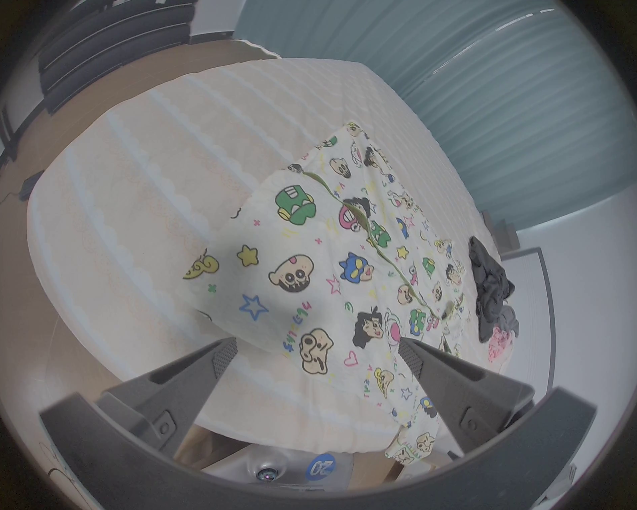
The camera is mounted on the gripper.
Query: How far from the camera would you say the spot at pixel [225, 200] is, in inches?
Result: 7 in
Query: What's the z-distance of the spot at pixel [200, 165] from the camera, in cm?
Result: 16 cm
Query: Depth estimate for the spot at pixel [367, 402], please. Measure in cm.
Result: 19 cm
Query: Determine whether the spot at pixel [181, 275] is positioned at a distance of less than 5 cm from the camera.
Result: No
